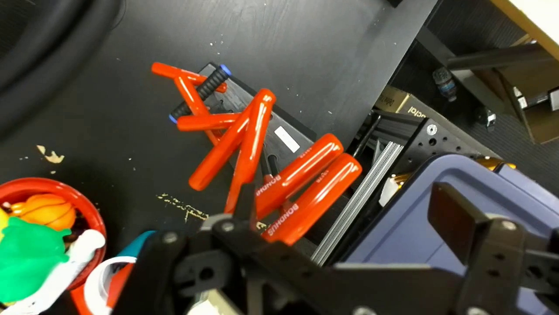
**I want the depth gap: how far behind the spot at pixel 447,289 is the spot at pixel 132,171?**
16 in, approximately.

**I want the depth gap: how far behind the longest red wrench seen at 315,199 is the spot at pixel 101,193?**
12 in, approximately.

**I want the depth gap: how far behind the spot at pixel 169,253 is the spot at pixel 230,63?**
15 in, approximately.

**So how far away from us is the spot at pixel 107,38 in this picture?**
Around 18 in.

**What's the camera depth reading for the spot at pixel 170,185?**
Somewhere near 20 in.

